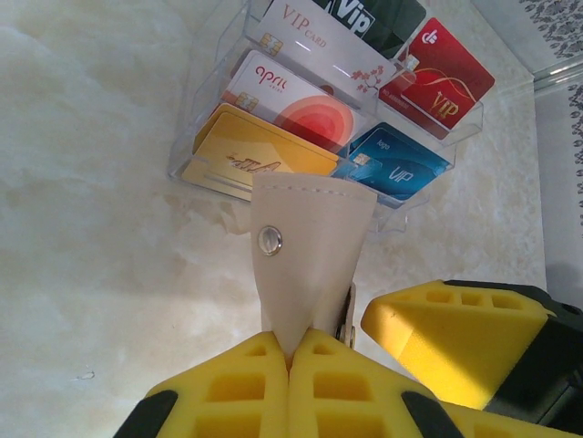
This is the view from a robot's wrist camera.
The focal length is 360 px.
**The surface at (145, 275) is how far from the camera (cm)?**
20.1

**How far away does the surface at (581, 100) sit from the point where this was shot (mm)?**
684

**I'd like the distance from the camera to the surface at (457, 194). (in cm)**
43.9

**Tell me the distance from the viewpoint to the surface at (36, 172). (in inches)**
6.9

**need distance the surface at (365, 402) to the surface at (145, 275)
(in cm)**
16.8

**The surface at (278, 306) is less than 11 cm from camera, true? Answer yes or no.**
yes

